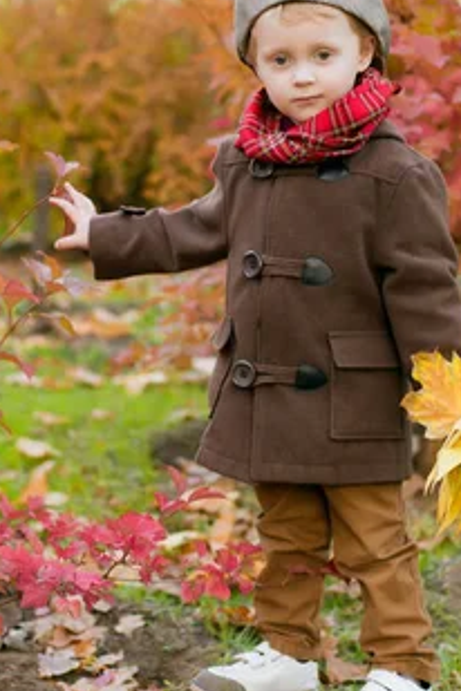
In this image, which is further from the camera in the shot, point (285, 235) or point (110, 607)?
point (110, 607)

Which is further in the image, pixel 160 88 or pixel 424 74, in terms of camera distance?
pixel 160 88

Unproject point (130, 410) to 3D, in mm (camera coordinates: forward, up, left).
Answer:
(5276, -243, 375)

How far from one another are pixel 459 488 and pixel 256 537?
1.59 meters

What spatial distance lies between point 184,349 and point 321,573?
1501mm

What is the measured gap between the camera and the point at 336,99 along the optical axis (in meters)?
2.53

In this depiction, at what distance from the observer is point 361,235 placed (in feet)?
8.35

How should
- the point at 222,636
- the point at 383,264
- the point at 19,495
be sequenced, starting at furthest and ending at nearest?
the point at 19,495
the point at 222,636
the point at 383,264

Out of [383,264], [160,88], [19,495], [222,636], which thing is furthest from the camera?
[160,88]

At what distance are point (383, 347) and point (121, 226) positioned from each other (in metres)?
0.58

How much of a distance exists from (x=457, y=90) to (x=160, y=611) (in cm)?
142

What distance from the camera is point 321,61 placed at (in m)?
2.52

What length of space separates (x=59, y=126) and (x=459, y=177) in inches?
195

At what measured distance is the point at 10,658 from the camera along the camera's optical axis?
116 inches

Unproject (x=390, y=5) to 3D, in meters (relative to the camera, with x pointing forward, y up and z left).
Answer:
(3.66, 0.90, -0.42)

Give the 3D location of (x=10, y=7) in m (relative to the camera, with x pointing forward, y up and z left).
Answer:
(8.60, 2.11, 1.38)

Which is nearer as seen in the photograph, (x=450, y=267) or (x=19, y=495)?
(x=450, y=267)

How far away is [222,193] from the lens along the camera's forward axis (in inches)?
108

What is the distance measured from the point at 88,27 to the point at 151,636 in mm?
5944

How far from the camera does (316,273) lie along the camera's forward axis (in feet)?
8.38

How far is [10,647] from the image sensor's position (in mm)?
3059

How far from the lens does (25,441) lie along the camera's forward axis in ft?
15.2

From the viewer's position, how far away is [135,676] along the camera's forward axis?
9.66ft
